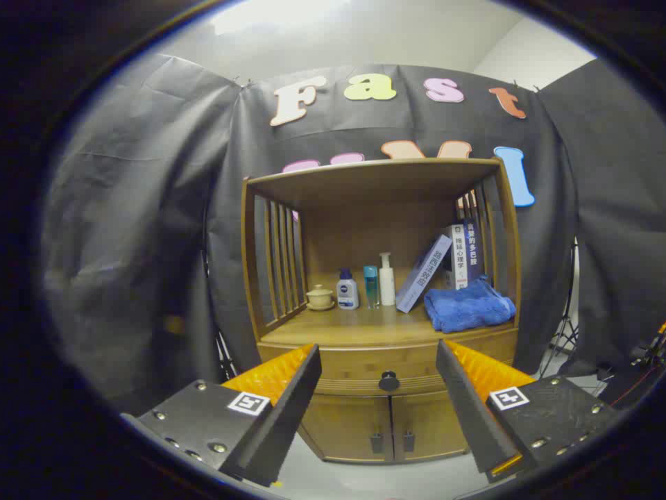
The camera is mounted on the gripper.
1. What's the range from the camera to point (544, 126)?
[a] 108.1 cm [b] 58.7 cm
b
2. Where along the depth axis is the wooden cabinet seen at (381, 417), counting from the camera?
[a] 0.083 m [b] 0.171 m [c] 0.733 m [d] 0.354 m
d
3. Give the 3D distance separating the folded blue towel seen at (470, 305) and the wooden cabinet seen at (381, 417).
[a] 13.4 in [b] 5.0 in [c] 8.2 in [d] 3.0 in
a
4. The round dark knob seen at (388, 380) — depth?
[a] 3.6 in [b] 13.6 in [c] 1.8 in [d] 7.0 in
b
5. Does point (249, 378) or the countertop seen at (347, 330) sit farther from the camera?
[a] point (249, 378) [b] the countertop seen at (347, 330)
b
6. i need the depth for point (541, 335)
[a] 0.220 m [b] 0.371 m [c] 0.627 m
c
